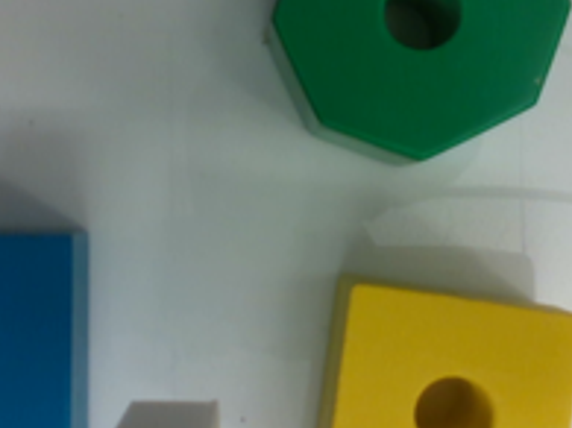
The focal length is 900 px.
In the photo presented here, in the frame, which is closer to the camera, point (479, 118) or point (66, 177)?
point (479, 118)

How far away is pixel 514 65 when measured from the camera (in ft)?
0.630

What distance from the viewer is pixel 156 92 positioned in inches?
8.56

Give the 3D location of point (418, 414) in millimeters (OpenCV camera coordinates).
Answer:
(31, 48, 217)

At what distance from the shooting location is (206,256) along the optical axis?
21.9 cm

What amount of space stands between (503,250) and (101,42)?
0.363 feet

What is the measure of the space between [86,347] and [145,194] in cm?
3.9

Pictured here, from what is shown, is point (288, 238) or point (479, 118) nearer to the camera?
point (479, 118)

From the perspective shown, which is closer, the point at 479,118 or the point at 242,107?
the point at 479,118

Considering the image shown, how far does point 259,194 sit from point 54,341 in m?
0.060

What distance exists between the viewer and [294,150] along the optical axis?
0.721ft

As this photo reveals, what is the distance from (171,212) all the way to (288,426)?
6.0 cm

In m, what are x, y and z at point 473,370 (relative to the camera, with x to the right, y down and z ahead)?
(0.040, 0.033, 0.194)

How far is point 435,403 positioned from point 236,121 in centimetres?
8.3

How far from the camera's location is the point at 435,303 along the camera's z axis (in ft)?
0.635

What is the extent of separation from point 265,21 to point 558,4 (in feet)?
0.223

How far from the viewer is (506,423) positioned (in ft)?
0.640

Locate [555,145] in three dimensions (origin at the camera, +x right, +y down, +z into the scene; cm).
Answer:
(6.6, -1.7, 22.3)

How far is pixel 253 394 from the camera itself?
221 mm

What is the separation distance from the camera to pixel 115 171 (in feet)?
0.714

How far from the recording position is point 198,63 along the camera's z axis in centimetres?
21.8
